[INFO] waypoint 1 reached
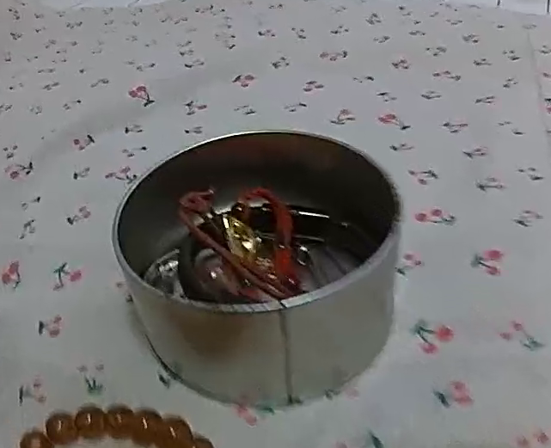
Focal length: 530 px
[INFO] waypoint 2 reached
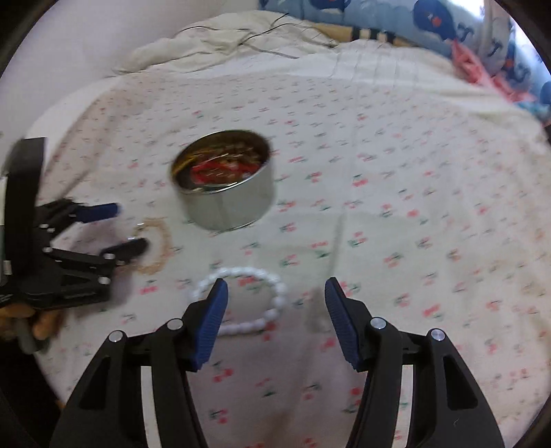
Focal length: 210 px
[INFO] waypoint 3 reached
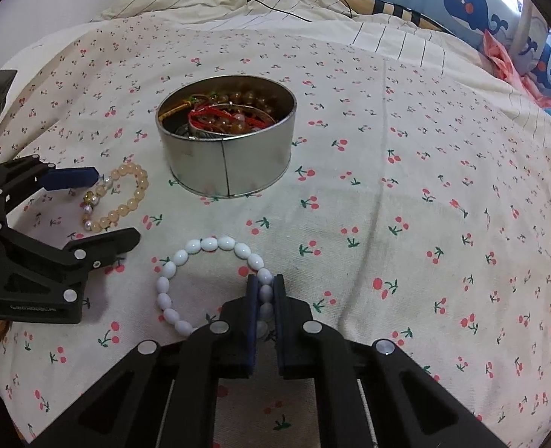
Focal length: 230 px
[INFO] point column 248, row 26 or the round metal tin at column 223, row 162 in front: the round metal tin at column 223, row 162
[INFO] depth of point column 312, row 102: 217 millimetres
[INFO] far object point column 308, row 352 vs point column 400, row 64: point column 400, row 64
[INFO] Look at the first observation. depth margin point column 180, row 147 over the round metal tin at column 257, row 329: 145 millimetres
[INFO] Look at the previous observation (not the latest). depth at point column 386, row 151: 219 millimetres
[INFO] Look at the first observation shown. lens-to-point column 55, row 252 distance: 240 millimetres
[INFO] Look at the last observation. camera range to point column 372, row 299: 113 millimetres
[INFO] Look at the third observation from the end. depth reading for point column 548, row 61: 341 millimetres
